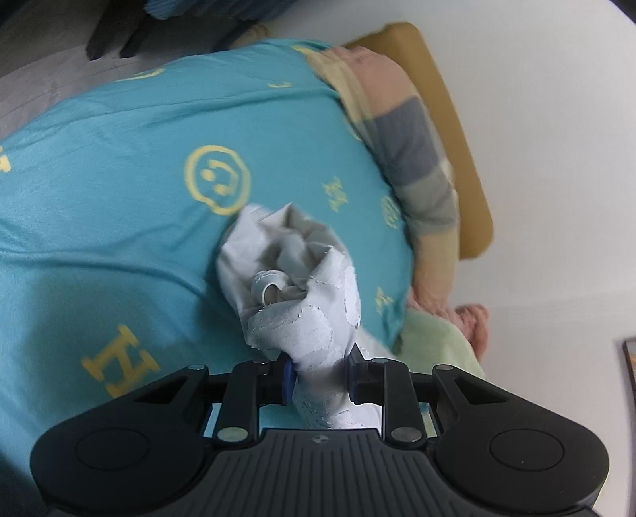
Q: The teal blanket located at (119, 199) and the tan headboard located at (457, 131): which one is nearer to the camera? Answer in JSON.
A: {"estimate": "teal blanket"}
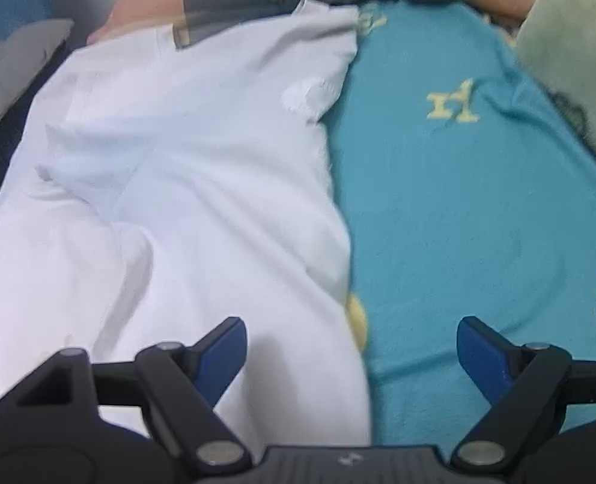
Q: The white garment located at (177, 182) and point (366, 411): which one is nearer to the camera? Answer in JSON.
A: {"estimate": "point (366, 411)"}
